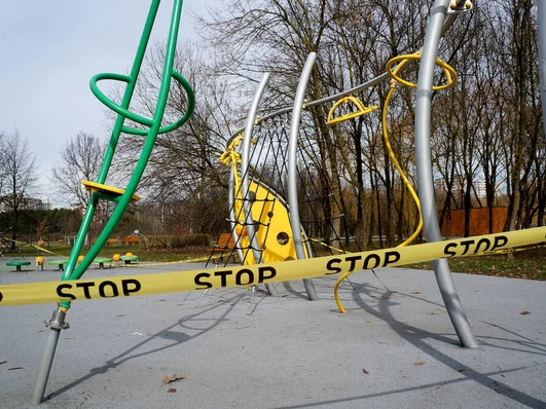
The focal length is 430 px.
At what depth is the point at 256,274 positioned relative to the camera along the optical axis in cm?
215

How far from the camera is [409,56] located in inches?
176

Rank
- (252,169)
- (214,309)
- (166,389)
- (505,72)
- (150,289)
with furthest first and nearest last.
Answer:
(505,72) > (252,169) > (214,309) > (166,389) > (150,289)

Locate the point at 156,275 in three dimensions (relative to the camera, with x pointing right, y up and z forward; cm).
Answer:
(-56, -34, 209)

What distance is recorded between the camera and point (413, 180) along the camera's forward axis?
93.1 ft

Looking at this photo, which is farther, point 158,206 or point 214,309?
point 158,206

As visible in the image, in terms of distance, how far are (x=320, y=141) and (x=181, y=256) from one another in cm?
925

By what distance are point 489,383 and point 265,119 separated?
20.1 ft

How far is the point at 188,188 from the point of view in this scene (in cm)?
2124

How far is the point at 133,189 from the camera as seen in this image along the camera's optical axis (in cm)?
315

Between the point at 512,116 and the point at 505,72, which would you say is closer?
the point at 505,72

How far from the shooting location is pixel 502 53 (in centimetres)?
1598

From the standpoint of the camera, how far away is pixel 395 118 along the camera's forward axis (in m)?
20.8

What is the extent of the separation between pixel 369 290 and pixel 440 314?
2576mm

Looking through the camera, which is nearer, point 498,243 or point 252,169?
point 498,243

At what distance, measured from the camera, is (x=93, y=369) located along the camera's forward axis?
360 cm

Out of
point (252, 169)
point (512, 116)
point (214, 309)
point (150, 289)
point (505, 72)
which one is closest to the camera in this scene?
point (150, 289)

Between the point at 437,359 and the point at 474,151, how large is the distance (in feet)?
82.0

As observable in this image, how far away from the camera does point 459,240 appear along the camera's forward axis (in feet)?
7.66

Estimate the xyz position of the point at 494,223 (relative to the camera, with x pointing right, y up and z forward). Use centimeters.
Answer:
(1747, -150, 3444)

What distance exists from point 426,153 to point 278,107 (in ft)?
47.4

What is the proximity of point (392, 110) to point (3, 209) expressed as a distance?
3148cm

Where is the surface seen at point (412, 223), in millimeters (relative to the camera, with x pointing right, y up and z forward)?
(13158, -1791, 40986)
